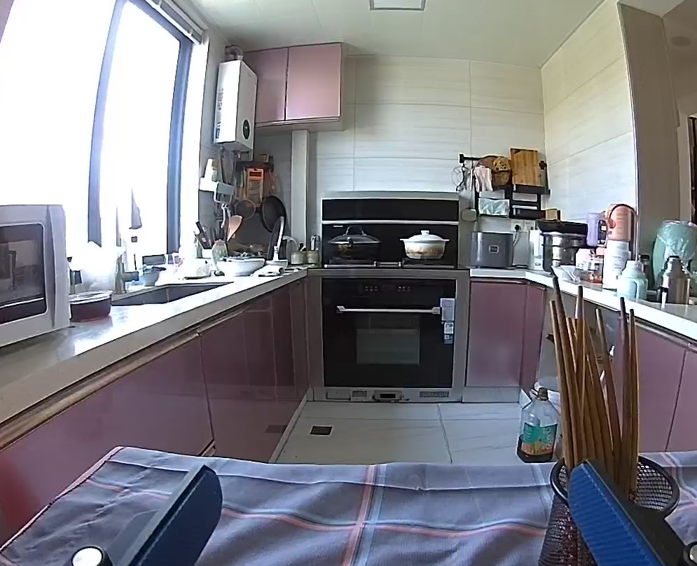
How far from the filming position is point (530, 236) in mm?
2574

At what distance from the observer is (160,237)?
2.222 m

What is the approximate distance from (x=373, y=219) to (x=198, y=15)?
171.7 centimetres

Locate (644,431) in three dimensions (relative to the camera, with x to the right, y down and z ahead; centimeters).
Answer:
(87.3, 41.5, 99.9)

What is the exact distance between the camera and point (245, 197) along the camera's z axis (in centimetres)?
273.4

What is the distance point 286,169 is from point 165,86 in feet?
3.543

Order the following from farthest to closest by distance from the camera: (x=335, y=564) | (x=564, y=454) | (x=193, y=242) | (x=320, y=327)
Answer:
(x=320, y=327), (x=193, y=242), (x=335, y=564), (x=564, y=454)

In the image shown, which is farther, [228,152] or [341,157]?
[341,157]

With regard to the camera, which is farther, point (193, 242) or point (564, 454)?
point (193, 242)

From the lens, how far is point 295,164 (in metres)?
2.893

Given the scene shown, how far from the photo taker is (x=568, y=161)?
2361 mm

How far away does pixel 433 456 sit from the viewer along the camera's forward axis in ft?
5.983

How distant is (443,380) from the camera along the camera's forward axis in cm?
244.1

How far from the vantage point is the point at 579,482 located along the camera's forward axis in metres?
0.091

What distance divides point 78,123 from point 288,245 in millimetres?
1582

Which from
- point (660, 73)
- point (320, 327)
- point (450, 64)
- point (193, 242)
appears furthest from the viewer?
point (450, 64)

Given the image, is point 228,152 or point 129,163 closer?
point 129,163

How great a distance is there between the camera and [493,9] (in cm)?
197.5

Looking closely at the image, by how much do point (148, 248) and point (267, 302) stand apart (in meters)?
0.860

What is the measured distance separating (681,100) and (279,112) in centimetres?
306.7

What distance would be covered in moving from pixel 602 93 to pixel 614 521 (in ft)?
7.773

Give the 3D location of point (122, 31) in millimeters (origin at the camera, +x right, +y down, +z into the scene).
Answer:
(-1069, -1202, 1552)

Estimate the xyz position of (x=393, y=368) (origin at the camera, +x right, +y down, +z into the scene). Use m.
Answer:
(0.260, 0.498, 2.474)
